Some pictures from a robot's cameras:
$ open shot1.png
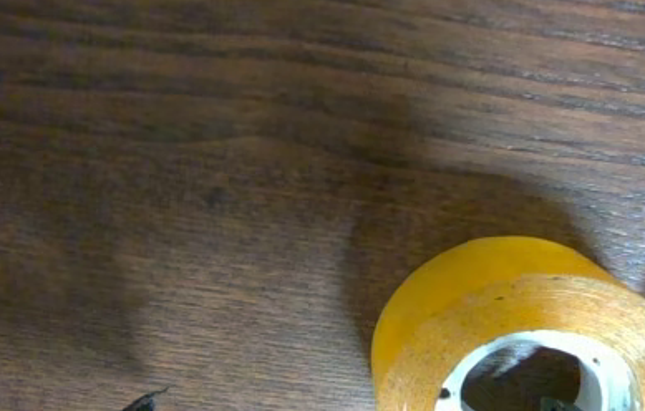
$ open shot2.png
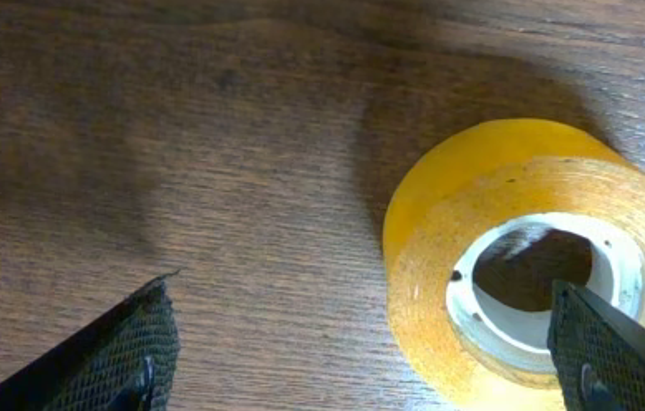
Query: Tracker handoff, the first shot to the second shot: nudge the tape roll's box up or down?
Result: up
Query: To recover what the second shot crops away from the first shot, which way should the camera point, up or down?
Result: up
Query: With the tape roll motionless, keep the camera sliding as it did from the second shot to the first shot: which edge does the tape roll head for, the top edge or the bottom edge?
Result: the bottom edge
